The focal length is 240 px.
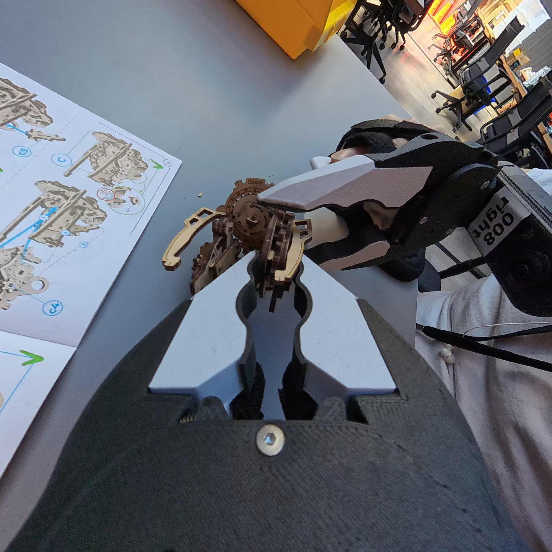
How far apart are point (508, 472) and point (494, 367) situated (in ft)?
0.320

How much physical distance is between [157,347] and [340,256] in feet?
0.452

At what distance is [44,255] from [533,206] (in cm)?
28.3

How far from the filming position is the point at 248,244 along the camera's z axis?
0.138 metres

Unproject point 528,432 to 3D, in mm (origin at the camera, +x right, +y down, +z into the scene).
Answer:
(239, 147, 224)

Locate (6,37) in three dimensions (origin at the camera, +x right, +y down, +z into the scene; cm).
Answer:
(-18.3, -16.2, 16.2)

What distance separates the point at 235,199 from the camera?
13.5 cm

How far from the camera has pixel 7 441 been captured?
4.08 inches

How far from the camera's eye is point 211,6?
0.951ft

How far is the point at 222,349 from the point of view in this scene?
0.075 m

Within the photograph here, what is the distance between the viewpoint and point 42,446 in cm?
11.1

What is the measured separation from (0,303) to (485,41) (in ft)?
23.422

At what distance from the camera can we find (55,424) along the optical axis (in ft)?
0.378

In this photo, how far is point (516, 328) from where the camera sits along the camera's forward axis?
26.7cm

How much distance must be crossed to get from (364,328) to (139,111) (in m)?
0.235

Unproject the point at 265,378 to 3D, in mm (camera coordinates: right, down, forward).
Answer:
(-7, 74, 173)

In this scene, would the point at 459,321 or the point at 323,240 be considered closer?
the point at 323,240

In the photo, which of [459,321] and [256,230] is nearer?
[256,230]

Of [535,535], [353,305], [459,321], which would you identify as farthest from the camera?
[459,321]

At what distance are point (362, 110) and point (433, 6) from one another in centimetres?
724.5

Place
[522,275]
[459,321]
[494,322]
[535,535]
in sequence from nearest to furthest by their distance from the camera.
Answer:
1. [522,275]
2. [535,535]
3. [494,322]
4. [459,321]

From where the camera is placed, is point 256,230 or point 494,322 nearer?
point 256,230

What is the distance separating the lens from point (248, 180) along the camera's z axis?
13.4 cm
